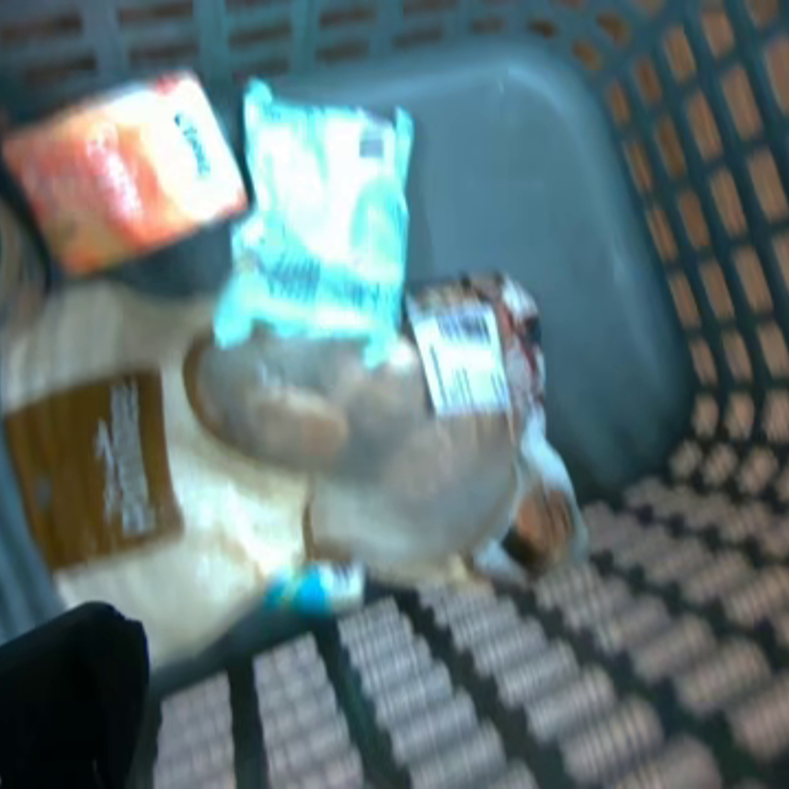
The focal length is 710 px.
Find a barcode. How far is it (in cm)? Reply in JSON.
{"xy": [461, 327], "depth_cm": 32.4}
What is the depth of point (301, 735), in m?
0.239
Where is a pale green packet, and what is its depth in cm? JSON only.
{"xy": [314, 286], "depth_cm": 30.4}
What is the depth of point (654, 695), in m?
0.199
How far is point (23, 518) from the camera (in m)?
0.287
